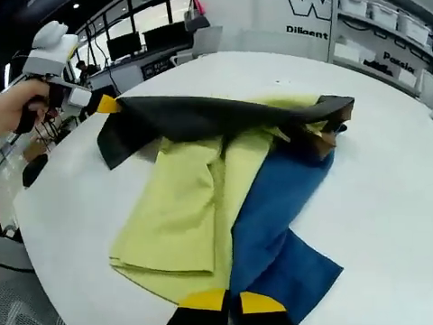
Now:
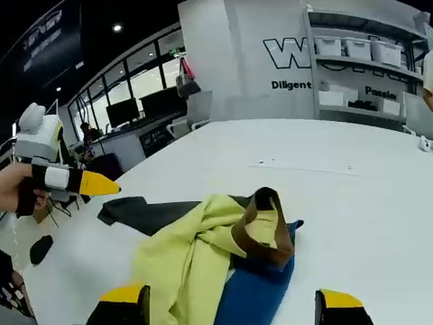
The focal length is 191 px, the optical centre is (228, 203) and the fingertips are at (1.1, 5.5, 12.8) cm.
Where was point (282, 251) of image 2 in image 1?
[327, 141]
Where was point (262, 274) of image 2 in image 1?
[300, 160]
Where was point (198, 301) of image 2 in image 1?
[239, 162]
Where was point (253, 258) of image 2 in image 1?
[295, 143]
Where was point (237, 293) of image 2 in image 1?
[274, 172]
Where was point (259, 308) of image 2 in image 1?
[294, 184]
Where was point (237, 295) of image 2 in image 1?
[274, 173]
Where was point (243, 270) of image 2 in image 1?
[279, 156]
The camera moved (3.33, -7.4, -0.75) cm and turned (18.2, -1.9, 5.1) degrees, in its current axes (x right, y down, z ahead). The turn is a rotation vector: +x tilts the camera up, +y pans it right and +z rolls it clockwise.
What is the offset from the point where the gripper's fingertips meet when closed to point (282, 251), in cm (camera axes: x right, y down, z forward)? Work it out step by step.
Match in image 1: (327, 141)
Lens distortion: too large to triangulate
Depth ≈ 19.8 cm
Right of the camera ≈ 5.9 cm
Down from the camera ≈ 5.2 cm
From the fingertips = (right, down, depth) - fingertips = (5.9, 5.2, 19.8) - (1.1, 5.5, 12.8) = (4.8, -0.3, 7.0) cm
Would closing now pinch that exact spot? no
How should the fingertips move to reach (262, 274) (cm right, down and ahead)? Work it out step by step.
Match in image 1: (300, 160)
Lens distortion: too large to triangulate
Depth ≈ 20.7 cm
Right of the camera ≈ 3.9 cm
Down from the camera ≈ 8.2 cm
From the fingertips = (right, down, depth) - fingertips = (3.9, 8.2, 20.7) - (1.1, 5.5, 12.8) = (2.8, 2.7, 7.9) cm
Would closing now pinch that exact spot? no
